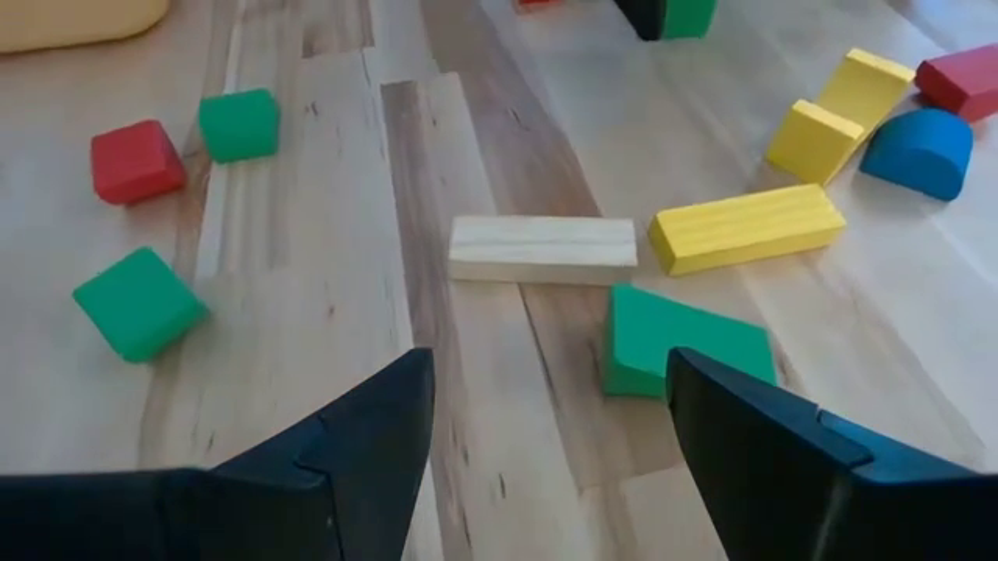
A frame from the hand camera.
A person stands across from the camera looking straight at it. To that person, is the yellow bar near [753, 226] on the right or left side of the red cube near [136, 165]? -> left
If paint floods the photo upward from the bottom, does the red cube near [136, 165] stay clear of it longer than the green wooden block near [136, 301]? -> yes
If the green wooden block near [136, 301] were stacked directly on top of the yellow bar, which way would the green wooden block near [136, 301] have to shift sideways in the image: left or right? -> right
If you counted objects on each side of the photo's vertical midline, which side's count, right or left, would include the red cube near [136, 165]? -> left
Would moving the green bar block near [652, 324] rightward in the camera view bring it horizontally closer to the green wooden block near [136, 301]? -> no
